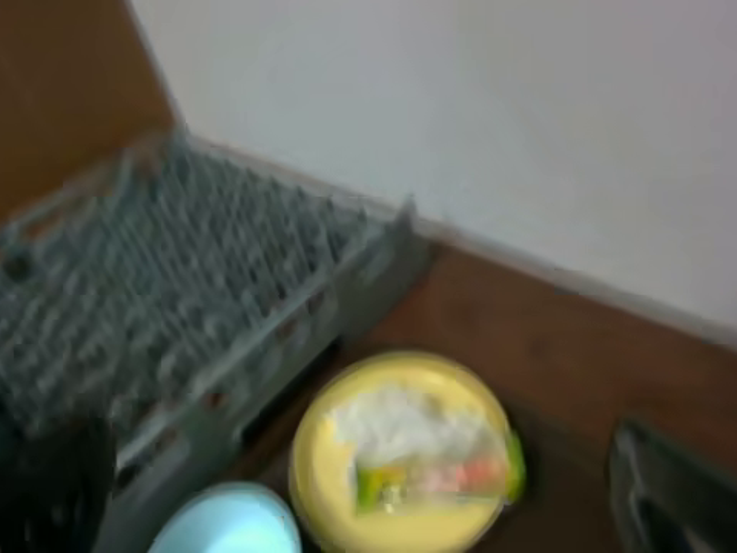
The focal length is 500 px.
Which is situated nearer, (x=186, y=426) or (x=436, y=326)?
(x=186, y=426)

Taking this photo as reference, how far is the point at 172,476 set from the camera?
41.4cm

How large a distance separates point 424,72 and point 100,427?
0.51 metres

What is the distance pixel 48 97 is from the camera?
0.79m

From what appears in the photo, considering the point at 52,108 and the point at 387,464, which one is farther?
the point at 52,108

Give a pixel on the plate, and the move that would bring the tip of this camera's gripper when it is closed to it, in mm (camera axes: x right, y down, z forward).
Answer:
(326, 460), offset (-35, 132, 355)

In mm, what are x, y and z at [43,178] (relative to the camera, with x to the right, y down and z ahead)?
(-554, -167, 827)

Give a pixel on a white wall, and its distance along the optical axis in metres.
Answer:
(559, 139), 0.466 metres

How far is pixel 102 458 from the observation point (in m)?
0.09

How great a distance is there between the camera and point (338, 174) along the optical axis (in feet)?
2.41

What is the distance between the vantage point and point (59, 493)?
8.0 centimetres

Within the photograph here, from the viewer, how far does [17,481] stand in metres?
0.07

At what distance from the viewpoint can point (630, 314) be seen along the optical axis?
1.699 feet

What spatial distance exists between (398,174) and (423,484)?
38.1 centimetres

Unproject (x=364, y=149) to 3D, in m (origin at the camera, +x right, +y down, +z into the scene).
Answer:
(-0.005, -0.168, 0.661)

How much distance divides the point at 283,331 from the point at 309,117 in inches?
14.14

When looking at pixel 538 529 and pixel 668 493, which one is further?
pixel 538 529

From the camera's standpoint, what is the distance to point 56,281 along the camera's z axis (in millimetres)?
692

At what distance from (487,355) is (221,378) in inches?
10.32
